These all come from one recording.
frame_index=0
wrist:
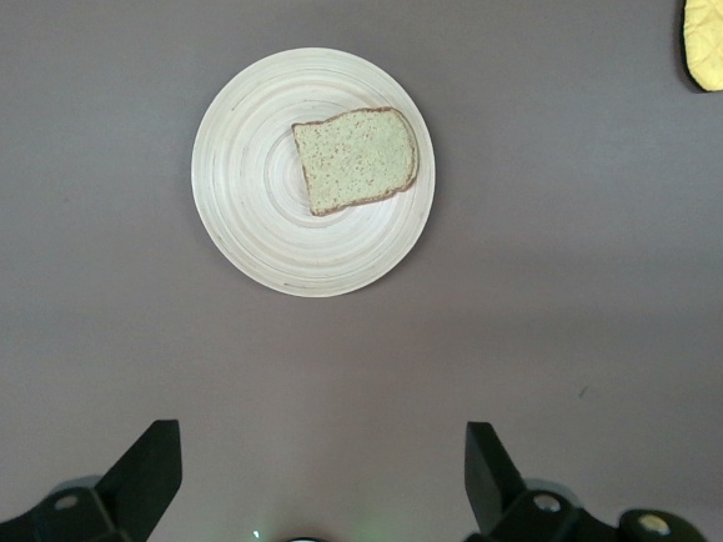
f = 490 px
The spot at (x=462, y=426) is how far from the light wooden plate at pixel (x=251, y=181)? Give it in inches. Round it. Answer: I get 18 inches.
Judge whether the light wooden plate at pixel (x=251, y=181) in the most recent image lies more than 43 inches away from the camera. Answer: No.
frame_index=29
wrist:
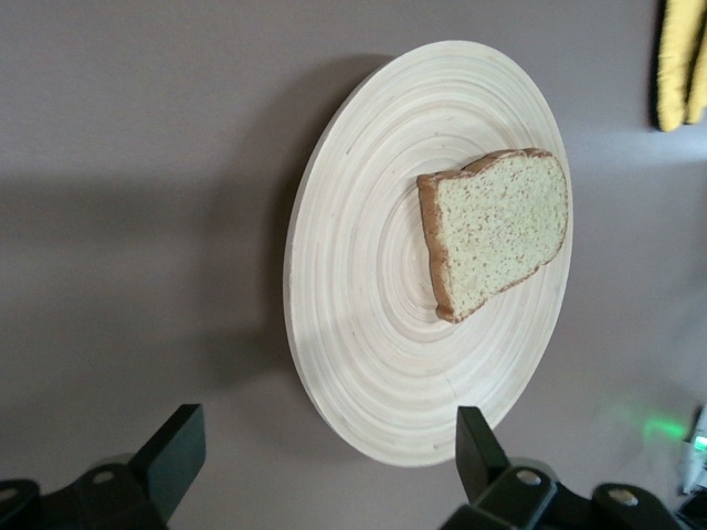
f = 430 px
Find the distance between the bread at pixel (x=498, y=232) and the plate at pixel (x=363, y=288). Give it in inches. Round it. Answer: The distance is about 5 inches.
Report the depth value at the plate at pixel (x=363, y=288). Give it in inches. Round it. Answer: Somewhere near 11 inches.
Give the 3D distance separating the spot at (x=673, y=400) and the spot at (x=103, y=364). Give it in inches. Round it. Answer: Estimated: 42 inches.
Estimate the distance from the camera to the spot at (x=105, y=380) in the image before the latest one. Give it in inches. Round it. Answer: Depth: 27 inches.
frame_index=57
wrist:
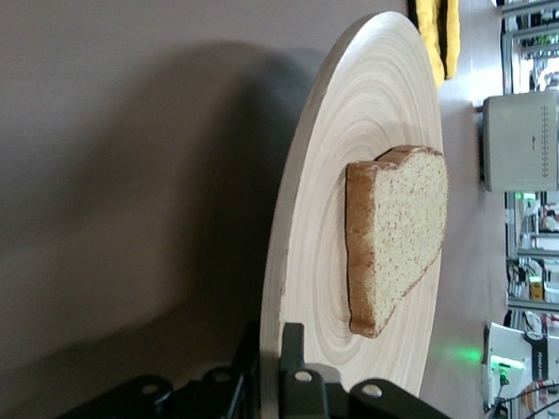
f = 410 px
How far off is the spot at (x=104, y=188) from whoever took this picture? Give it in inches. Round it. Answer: 6 inches, roughly.
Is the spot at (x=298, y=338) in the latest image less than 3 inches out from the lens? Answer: No.
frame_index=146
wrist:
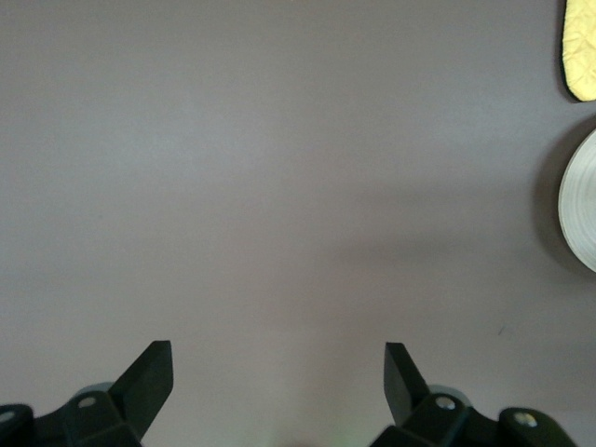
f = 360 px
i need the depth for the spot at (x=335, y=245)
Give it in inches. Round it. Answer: 25 inches.
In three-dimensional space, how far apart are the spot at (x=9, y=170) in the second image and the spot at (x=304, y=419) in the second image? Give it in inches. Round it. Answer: Around 9 inches, point to point.
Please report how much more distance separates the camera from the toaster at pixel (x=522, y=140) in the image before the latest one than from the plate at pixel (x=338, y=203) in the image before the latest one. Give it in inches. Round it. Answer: About 30 inches.
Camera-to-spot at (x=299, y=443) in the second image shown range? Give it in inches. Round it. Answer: Looks like 12 inches.
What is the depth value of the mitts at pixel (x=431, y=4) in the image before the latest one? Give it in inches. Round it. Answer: Looks like 21 inches.
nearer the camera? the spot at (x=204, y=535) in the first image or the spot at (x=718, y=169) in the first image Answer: Looks like the spot at (x=718, y=169) in the first image.
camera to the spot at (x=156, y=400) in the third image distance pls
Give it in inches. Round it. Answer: Roughly 4 inches.
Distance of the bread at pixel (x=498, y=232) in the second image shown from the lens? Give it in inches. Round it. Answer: 14 inches, roughly.
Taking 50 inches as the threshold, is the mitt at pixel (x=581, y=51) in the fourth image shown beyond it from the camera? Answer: No.
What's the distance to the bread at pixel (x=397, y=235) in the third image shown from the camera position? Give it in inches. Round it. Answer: The bread at pixel (x=397, y=235) in the third image shown sits about 10 inches away.
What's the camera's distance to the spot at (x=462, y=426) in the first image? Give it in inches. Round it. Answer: It's about 27 inches away.
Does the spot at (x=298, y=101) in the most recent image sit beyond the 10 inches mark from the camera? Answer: Yes.
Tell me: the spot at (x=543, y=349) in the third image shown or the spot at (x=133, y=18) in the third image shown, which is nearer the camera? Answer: The spot at (x=133, y=18) in the third image shown is the nearer one.
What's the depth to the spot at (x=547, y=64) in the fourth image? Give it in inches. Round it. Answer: About 23 inches.
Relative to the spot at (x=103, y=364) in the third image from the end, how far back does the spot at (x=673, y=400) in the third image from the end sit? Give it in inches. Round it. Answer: About 27 inches further away.
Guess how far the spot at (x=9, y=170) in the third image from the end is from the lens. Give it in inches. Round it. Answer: Maybe 7 inches.
